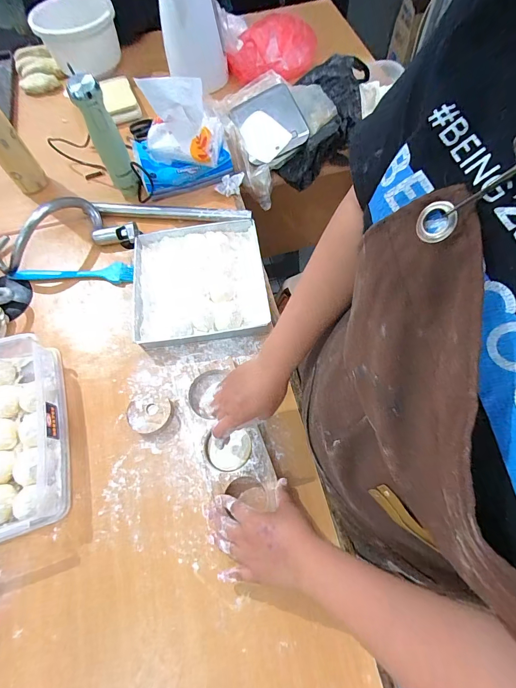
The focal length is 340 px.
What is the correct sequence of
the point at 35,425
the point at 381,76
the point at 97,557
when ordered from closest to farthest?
1. the point at 97,557
2. the point at 35,425
3. the point at 381,76

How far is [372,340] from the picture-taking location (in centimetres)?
20.9

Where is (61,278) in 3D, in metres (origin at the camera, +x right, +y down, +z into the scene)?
(-0.369, -0.123, 0.640)

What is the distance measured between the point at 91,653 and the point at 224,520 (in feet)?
0.747

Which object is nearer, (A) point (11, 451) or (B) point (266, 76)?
(A) point (11, 451)

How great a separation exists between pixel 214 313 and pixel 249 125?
43.9 centimetres

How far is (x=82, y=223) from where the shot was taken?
0.691 metres

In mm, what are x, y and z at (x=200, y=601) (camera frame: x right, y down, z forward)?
(-73, 328, 436)

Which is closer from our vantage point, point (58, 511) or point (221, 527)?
point (221, 527)

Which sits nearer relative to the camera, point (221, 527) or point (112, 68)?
point (221, 527)

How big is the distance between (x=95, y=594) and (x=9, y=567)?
126 millimetres

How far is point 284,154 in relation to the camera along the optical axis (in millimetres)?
684

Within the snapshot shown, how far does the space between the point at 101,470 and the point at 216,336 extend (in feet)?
0.871

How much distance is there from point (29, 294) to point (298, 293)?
0.527 metres

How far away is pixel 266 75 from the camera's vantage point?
0.778 metres

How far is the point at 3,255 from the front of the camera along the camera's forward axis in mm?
661

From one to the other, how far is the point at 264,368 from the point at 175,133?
0.501m

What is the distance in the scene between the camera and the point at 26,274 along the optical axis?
63.6 centimetres

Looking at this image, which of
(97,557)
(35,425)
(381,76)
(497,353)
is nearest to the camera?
(497,353)

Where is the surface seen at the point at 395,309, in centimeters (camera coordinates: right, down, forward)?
(7.6, -1.9, 18.8)

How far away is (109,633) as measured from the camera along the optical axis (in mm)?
429

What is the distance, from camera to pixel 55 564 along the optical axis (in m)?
0.459

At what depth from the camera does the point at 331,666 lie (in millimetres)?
406
